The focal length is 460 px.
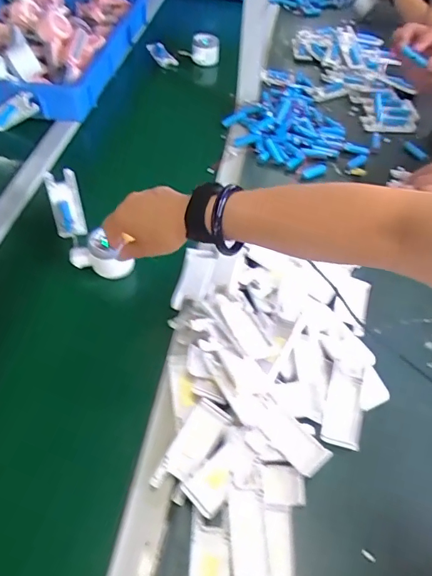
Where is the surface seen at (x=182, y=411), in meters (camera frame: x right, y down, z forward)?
(-0.039, 0.142, 0.529)

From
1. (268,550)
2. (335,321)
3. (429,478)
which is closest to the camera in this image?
(268,550)

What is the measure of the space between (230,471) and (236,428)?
0.159 ft

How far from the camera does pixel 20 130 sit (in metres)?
0.946

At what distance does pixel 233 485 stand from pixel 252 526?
1.63 inches

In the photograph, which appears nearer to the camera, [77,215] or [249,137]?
[77,215]

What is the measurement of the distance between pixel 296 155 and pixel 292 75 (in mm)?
260

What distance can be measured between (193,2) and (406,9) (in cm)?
66.0

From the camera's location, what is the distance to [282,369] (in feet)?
1.860

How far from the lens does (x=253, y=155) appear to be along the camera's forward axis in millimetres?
844

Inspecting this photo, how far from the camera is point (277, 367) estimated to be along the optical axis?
567 millimetres

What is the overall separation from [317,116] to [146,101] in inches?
13.53

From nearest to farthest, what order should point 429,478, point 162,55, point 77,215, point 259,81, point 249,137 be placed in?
point 429,478
point 77,215
point 249,137
point 259,81
point 162,55

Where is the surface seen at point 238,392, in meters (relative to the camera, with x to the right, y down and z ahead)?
(0.026, 0.121, 0.527)

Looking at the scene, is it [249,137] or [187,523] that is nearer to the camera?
[187,523]

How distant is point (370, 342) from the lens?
2.010 feet

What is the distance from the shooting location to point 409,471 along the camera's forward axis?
514 mm

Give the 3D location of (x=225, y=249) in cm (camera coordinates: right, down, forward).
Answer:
(1.0, -3.9, 46.0)

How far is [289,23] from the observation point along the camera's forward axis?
125.7 cm

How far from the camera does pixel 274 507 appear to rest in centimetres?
47.5

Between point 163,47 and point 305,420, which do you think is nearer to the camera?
point 305,420

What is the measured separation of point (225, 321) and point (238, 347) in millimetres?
39

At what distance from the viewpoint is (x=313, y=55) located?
1104 millimetres
